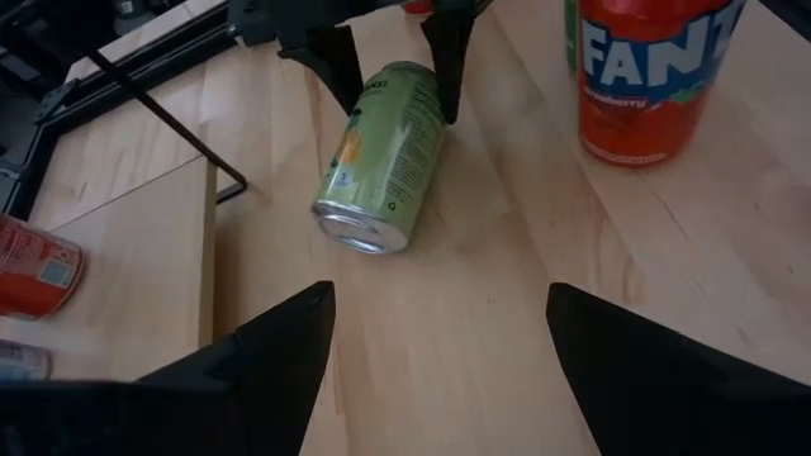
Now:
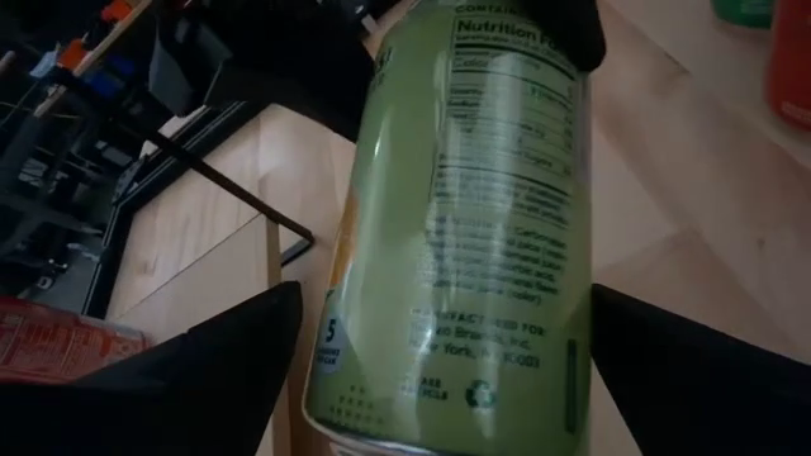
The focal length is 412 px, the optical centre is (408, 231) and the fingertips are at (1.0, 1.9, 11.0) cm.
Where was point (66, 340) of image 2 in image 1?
[10, 240]
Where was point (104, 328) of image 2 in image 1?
[44, 235]
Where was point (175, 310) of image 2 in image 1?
[111, 232]
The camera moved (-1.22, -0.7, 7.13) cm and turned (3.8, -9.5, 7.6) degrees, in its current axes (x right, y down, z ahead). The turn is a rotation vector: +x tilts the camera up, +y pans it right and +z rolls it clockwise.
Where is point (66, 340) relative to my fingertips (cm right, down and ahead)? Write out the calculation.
Match in image 1: (10, 240)
Lens distortion: small
Corrected for the turn = (10, 240) rotated by (-3.8, 9.5, -7.6) degrees = (128, 307)
Disparity in x = 128 − 66 = 62 px
Pixels from centre = 128 − 408 = -280 px
Depth = (focal length × move right − pixels from centre × move ahead) ÷ disparity = (412 × (-1.22) − (-280) × 7.13) ÷ 62 = (-502.64 − (-1996.4)) ÷ 62 = 1493.76 ÷ 62 = 24.1 cm
Right of the camera ≈ -20.3 cm
Down from the camera ≈ 6.5 cm
From the fingertips = (right, down, depth) − fingertips = (-20.3, 6.5, 24.1) − (1.0, 1.9, 11.0) = (-21.3, 4.6, 13.1) cm
Is that point where the fingertips would close? no
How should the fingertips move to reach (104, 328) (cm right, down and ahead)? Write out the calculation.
Match in image 1: (44, 235)
Lens distortion: small
Corrected for the turn = (44, 235) rotated by (-3.8, 9.5, -7.6) degrees = (154, 299)
Disparity in x = 154 − 104 = 50 px
Pixels from centre = 154 − 408 = -254 px
Depth = (focal length × move right − pixels from centre × move ahead) ÷ disparity = (412 × (-1.22) − (-254) × 7.13) ÷ 50 = (-502.64 − (-1811.02)) ÷ 50 = 1308.38 ÷ 50 = 26.2 cm
Right of the camera ≈ -19.6 cm
Down from the camera ≈ 6.2 cm
From the fingertips = (right, down, depth) − fingertips = (-19.6, 6.2, 26.2) − (1.0, 1.9, 11.0) = (-20.6, 4.3, 15.2) cm
Is that point where the fingertips would close? no
